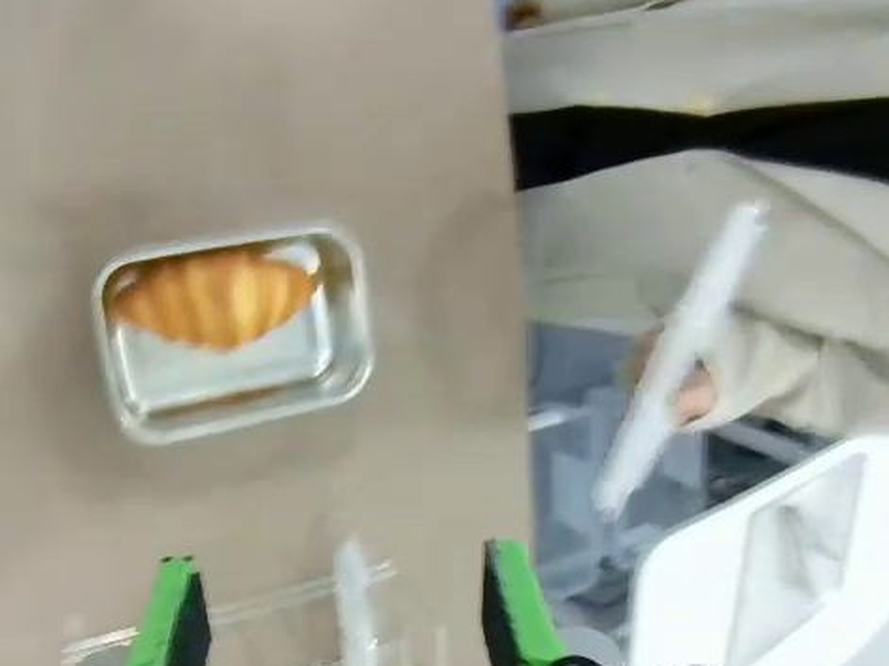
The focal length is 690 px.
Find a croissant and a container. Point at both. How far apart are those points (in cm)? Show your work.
Croissant: at (218, 299), depth ≈ 45.8 cm
Container: at (176, 391), depth ≈ 49.4 cm
Gap across the image ≈ 7.3 cm
Depth gap = 49.4 - 45.8 = 3.6 cm
Total distance = √(gap across the image² + depth gap²) = √(7.3² + 3.6²) = 8.1 cm
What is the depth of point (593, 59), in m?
0.522
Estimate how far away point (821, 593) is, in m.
1.095
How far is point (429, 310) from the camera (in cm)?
55.7
